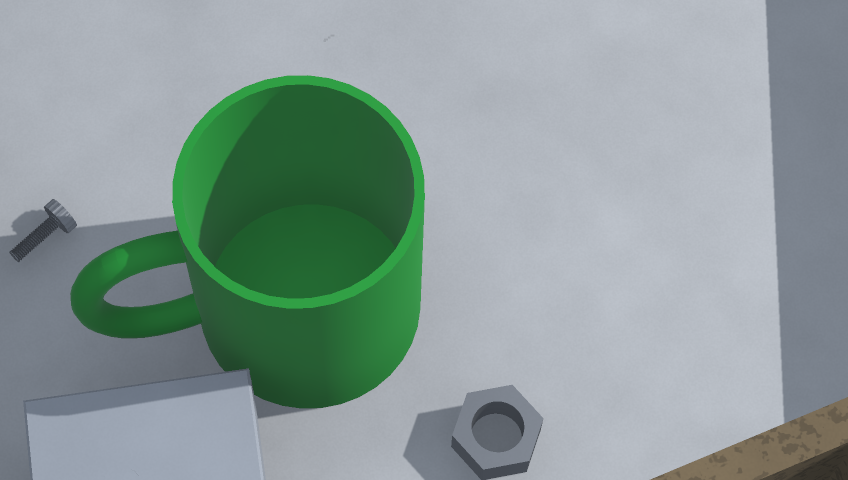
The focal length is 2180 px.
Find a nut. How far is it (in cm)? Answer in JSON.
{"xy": [505, 406], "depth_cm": 69.8}
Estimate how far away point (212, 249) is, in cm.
70.7
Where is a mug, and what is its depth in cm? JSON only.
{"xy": [285, 230], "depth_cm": 72.5}
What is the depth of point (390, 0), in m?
0.76
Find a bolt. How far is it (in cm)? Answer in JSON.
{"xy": [45, 229], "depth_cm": 72.0}
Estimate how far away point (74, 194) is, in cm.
73.2
